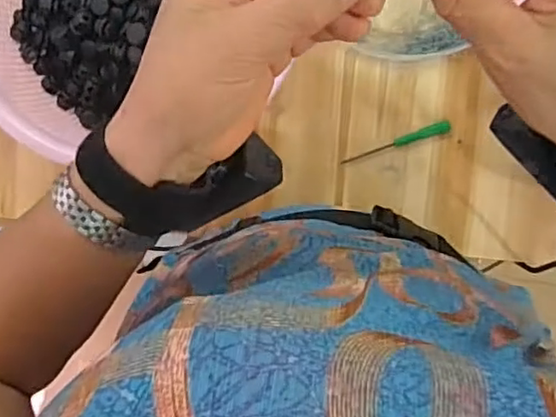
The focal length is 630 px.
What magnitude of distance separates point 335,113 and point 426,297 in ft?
0.870

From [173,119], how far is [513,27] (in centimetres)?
13.9

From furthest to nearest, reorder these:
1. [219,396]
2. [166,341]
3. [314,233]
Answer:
[314,233], [166,341], [219,396]

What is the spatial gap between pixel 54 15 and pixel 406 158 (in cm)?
32.8

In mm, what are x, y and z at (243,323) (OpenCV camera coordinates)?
(-13, 44, 239)

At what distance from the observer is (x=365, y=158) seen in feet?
1.847

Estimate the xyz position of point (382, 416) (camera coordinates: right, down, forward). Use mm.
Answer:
(36, 73, 222)

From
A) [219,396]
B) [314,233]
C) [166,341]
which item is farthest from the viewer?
[314,233]

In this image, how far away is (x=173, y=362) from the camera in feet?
0.733

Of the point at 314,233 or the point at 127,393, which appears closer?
the point at 127,393

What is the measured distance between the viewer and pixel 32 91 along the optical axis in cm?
56.2

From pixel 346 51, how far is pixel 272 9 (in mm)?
317

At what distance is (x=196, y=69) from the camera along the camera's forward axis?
0.826 ft

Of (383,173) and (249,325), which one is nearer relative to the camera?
(249,325)

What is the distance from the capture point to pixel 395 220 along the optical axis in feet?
1.448

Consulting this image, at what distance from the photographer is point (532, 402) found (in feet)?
0.785

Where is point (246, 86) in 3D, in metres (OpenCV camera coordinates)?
(-0.013, -0.052, 0.265)

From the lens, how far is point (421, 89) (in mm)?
551

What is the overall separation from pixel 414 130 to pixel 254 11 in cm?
33.8

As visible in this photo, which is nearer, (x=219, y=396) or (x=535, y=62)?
(x=219, y=396)

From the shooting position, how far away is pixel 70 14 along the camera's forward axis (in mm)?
514

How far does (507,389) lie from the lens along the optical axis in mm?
245

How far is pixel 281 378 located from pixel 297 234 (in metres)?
0.172
